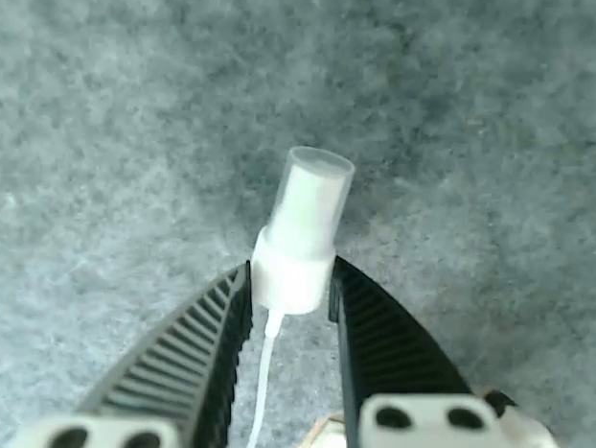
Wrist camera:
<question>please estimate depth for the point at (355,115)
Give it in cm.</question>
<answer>11.8 cm</answer>
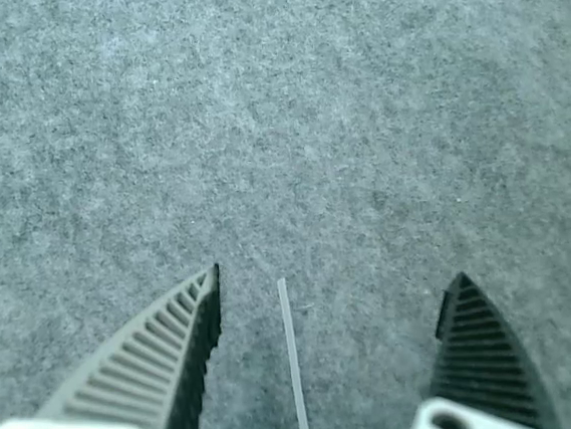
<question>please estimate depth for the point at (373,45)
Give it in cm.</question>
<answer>21.2 cm</answer>
